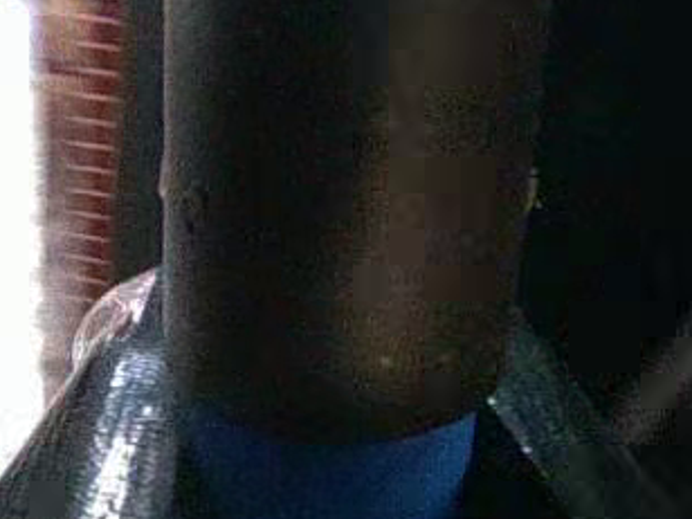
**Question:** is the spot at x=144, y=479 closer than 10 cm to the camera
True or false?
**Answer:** true

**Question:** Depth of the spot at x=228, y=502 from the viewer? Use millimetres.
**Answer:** 62

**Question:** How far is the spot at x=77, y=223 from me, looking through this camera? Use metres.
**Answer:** 0.741

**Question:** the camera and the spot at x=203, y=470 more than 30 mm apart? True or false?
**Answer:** true

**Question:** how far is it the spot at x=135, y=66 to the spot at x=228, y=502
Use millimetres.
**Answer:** 651

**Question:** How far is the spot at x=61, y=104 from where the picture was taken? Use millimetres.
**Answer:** 750

